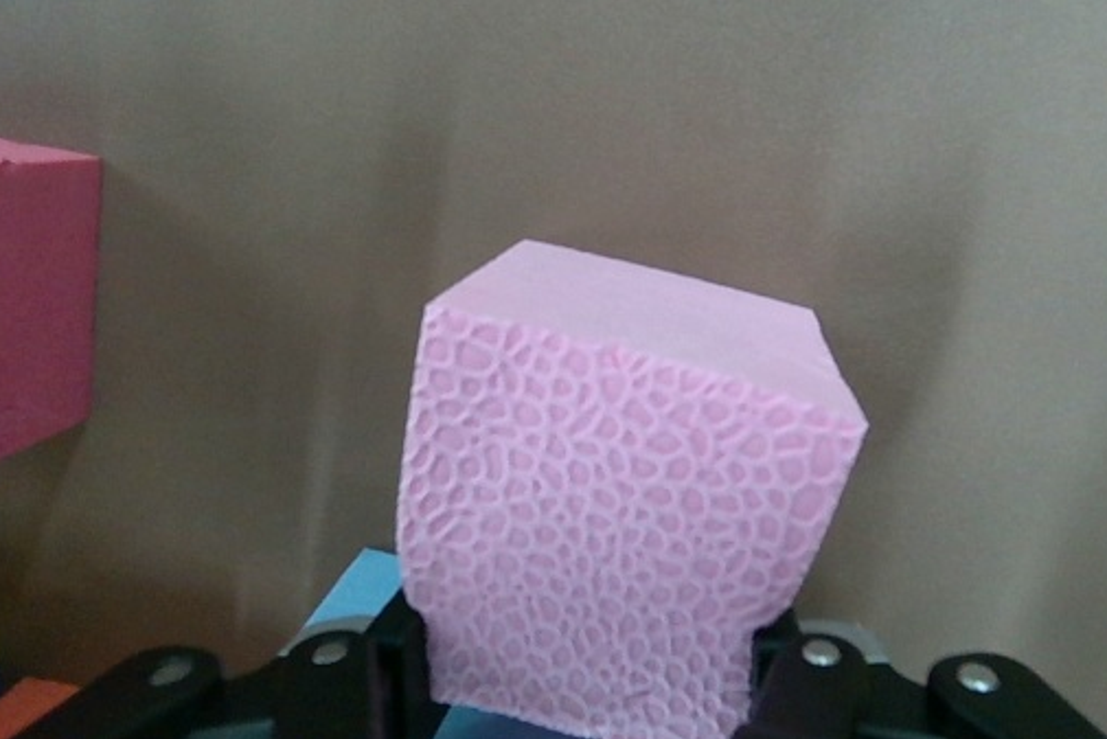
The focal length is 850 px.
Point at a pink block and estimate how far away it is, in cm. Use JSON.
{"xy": [634, 437], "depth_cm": 11.6}
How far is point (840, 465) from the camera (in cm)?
11.5
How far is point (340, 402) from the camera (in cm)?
18.4
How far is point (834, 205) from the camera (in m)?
0.168
